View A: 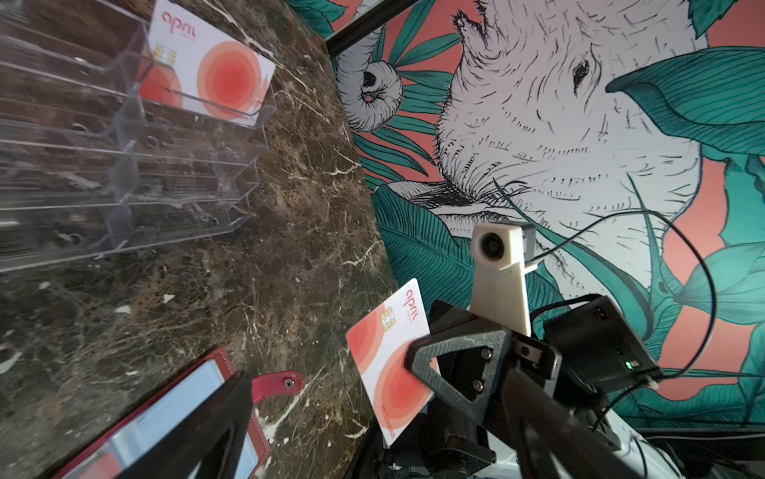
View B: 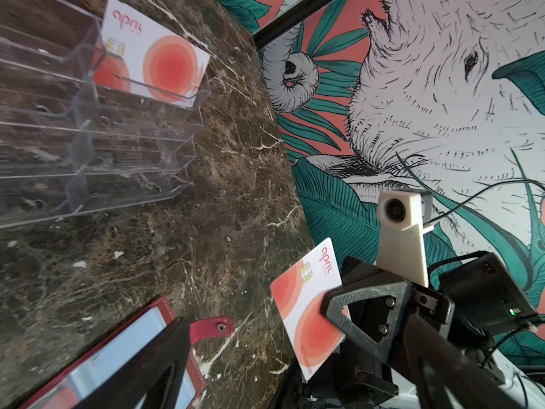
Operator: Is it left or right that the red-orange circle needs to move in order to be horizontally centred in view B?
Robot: Right
